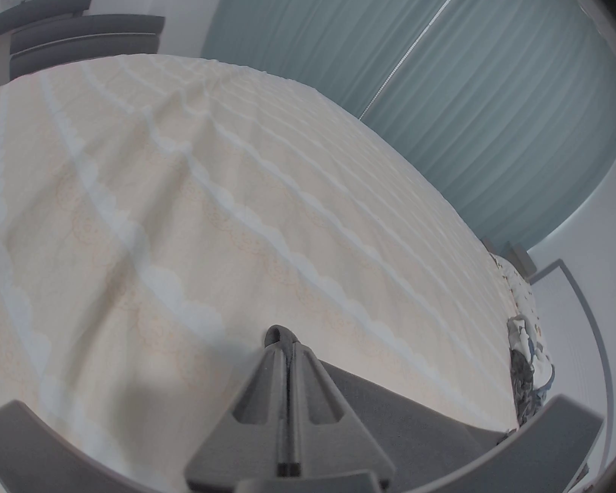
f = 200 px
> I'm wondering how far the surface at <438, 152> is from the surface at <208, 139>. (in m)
Straight line: 1.531 m.
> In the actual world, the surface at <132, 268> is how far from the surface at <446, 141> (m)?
Around 1.640 m.
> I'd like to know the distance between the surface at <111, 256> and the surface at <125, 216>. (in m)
0.028 m or so.
